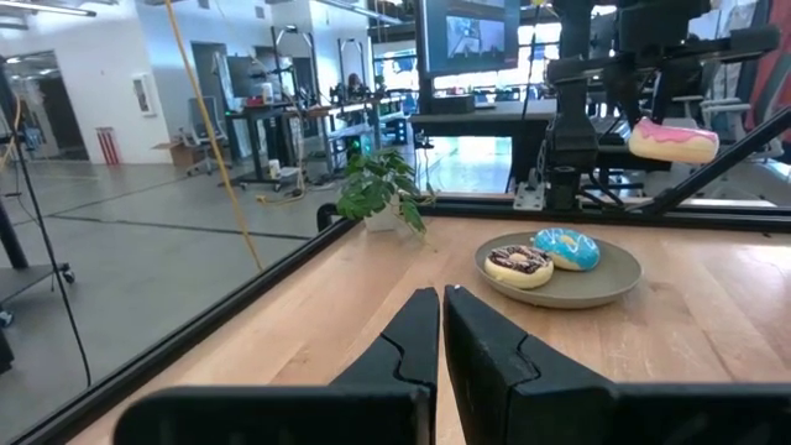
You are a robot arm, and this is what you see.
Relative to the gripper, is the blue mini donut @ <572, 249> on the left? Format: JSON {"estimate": false}
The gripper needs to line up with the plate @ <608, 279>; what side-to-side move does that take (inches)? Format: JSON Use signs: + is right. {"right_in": 9.4}
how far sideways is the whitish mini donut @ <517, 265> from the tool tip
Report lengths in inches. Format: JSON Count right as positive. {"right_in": 5.0}
